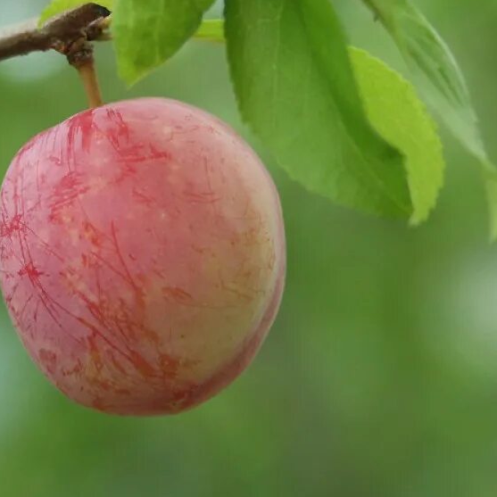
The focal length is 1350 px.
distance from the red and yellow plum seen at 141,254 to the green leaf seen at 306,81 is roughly 35 mm
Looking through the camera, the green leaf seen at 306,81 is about 177 mm away.
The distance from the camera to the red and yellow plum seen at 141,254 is 192 mm.
